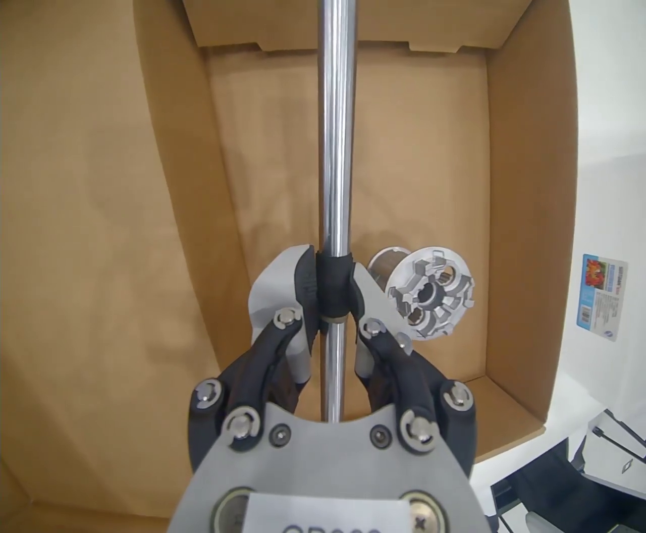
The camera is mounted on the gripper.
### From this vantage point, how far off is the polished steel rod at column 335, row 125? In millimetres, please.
~99mm

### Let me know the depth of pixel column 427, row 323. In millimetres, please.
~161mm

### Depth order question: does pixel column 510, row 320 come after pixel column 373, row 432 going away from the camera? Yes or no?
yes

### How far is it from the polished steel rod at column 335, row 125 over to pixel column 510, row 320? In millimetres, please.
~223mm

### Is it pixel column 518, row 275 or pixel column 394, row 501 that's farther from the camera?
pixel column 518, row 275

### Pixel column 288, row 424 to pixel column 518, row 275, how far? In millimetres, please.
~221mm

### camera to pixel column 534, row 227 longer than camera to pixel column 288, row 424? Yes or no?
yes

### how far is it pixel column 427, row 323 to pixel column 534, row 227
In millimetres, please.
~114mm

